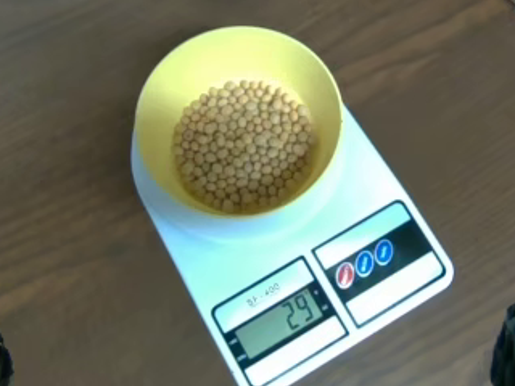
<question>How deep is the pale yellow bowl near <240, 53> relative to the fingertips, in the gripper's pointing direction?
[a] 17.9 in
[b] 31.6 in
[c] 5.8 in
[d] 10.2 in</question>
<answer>[d]</answer>
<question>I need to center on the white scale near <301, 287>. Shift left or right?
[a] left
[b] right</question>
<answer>[b]</answer>
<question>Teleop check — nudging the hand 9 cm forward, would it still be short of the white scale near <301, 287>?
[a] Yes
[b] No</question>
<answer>[a]</answer>
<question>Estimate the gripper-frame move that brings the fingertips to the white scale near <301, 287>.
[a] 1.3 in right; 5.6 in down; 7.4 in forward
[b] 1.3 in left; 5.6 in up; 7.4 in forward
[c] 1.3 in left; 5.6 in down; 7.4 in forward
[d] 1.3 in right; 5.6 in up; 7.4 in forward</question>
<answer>[a]</answer>
